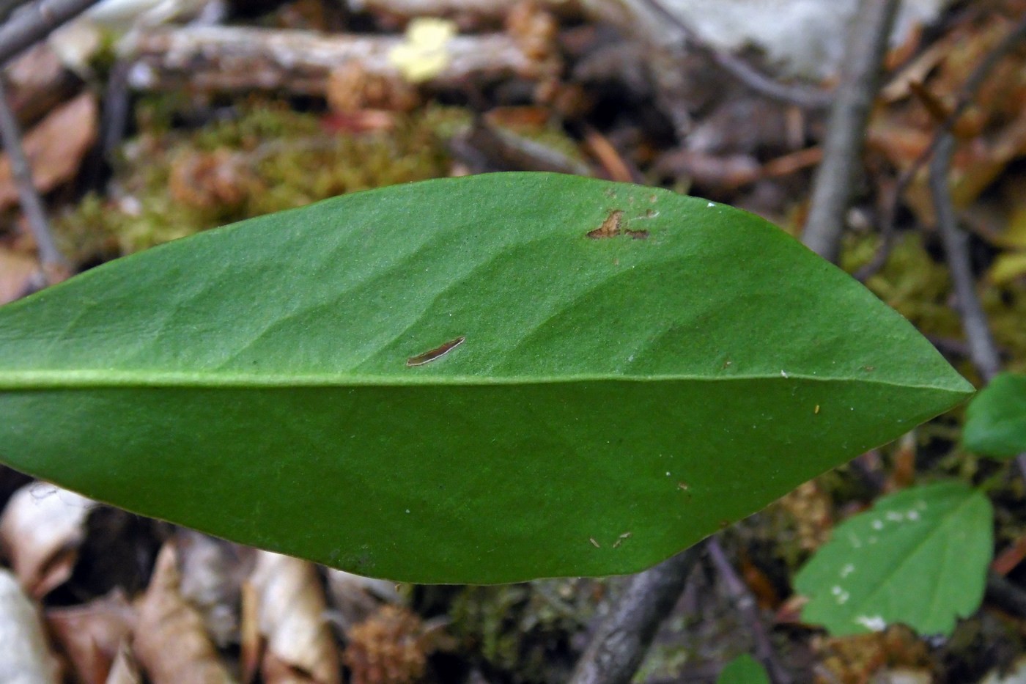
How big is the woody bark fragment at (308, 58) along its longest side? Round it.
8 cm.

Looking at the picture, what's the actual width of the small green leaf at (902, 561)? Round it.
2 cm.

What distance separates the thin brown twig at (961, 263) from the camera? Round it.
16 cm.

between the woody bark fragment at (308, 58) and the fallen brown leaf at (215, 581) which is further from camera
The woody bark fragment.

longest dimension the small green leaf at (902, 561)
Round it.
3 cm.

